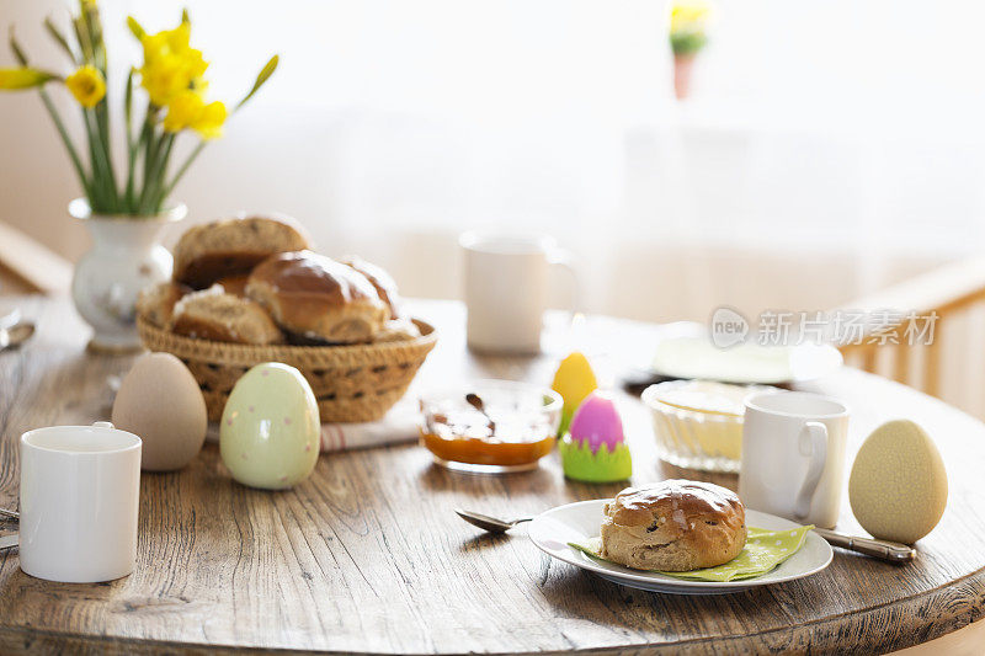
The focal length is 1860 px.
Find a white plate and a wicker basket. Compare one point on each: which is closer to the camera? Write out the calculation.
White plate: at (591, 521), depth ≈ 127.3 cm
Wicker basket: at (321, 368), depth ≈ 149.1 cm
Comparison: 127.3 < 149.1
Closer: white plate
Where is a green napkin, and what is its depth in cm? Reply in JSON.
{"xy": [743, 563], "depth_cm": 120.0}
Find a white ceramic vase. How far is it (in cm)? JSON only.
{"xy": [118, 271], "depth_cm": 180.9}
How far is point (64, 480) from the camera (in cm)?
114.4
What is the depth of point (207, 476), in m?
1.403
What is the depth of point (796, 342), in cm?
190.2
